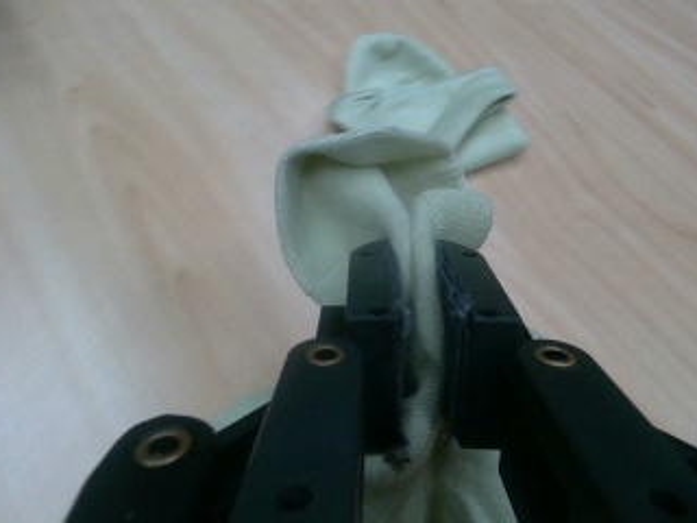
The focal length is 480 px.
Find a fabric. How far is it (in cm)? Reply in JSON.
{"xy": [408, 92], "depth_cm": 23.5}
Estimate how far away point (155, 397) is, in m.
0.17
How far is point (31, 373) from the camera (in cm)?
16.4
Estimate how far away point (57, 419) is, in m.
0.16
